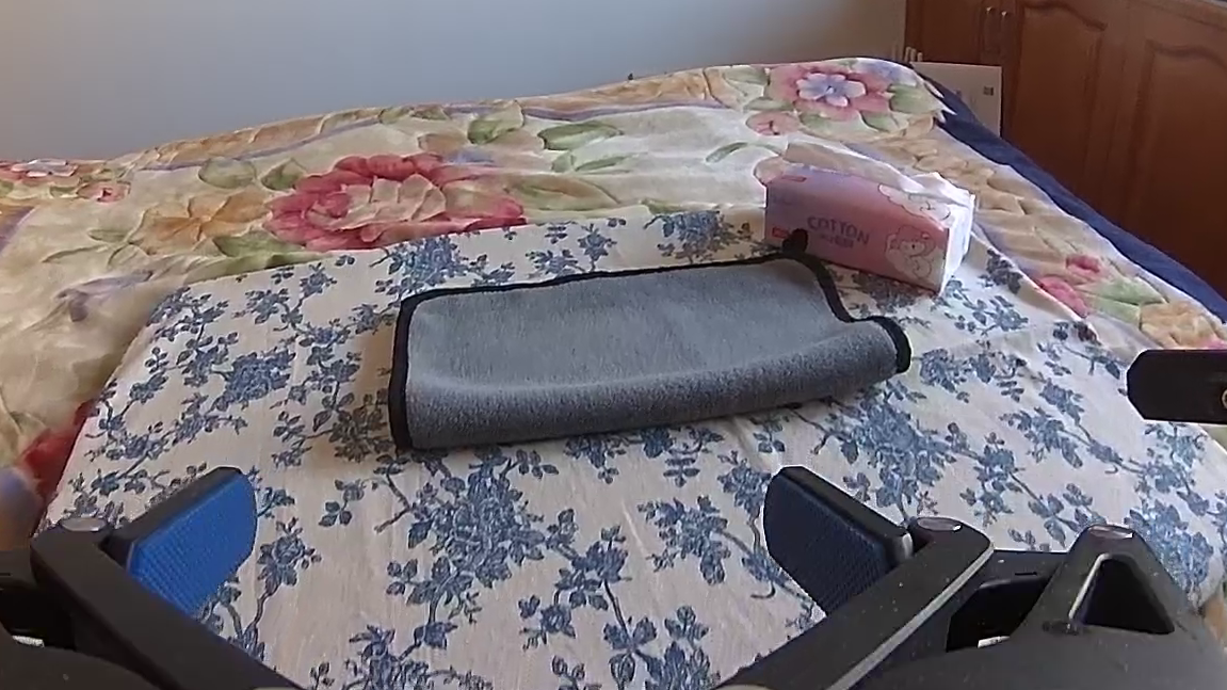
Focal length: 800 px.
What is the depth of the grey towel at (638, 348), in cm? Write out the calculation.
Actual span ≈ 29.3 cm
Opposite edges: (391, 375), (895, 322)
Span in the image = sqrt((895 - 391)^2 + (375 - 322)^2) = 507 px
Depth = focal length * actual span / span in the image = 800 * 29.3 / 507 = 46.2 cm
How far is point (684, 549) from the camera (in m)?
0.335
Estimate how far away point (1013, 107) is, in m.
1.446
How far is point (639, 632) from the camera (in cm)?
29.6
